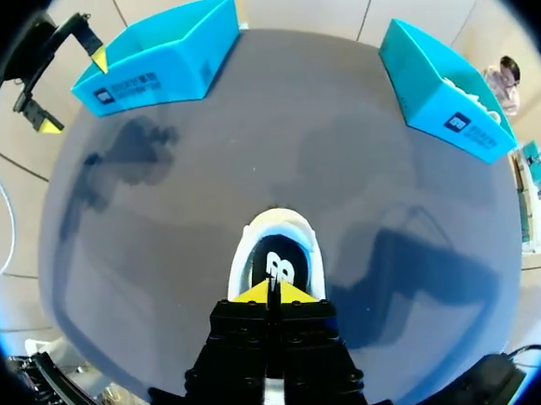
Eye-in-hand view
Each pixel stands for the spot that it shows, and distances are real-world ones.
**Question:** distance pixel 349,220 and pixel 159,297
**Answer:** about 0.308 m

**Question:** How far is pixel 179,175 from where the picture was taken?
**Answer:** about 0.287 m

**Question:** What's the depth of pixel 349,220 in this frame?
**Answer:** about 0.261 m

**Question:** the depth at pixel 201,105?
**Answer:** about 0.324 m

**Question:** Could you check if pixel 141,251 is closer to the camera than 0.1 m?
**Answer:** nope

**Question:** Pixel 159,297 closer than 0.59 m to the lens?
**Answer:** yep

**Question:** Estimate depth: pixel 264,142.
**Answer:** about 0.296 m

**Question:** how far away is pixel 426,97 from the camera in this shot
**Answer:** about 0.227 m

